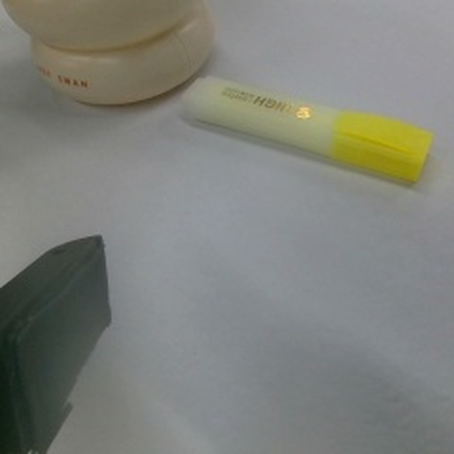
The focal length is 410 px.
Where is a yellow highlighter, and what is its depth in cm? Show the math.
Position in the image: (313, 129)
Endpoints: (186, 93), (426, 158)
Apparent size = √((426 - 186)² + (158 - 93)²) = 249 px
Physical size ≈ 11.7 cm
Distance from the camera = focal length · physical size / apparent size = 410 · 11.7 / 249 = 19.3 cm
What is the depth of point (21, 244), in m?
0.171
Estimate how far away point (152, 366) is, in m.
0.136
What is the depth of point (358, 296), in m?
0.145
